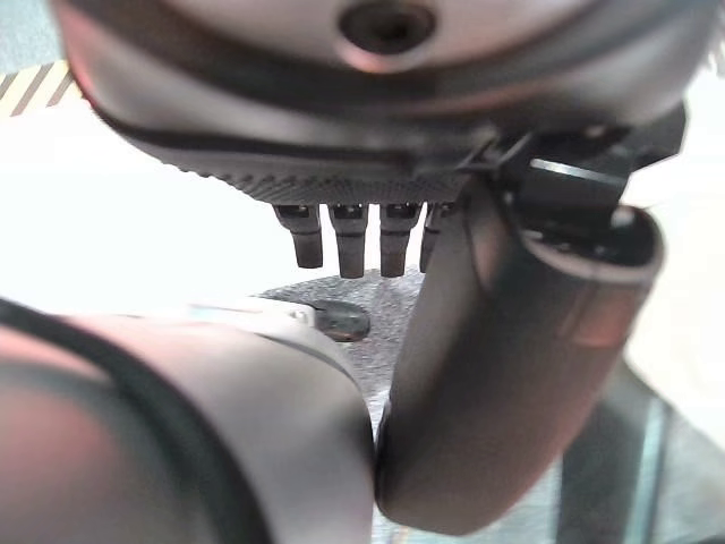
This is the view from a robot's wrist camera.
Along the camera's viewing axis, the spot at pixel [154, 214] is 60 cm out.
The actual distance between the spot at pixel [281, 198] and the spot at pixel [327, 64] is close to 5 cm.
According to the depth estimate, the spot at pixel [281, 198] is 9 cm from the camera.
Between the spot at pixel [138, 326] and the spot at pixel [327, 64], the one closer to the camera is the spot at pixel [327, 64].
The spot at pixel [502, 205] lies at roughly 6 cm from the camera.
